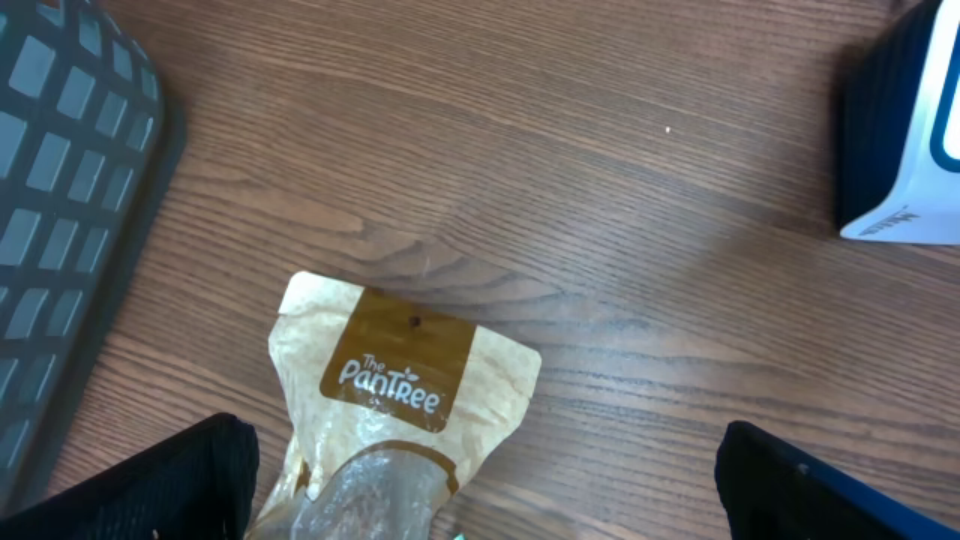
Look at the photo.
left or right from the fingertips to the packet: left
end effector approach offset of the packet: 13.0 cm
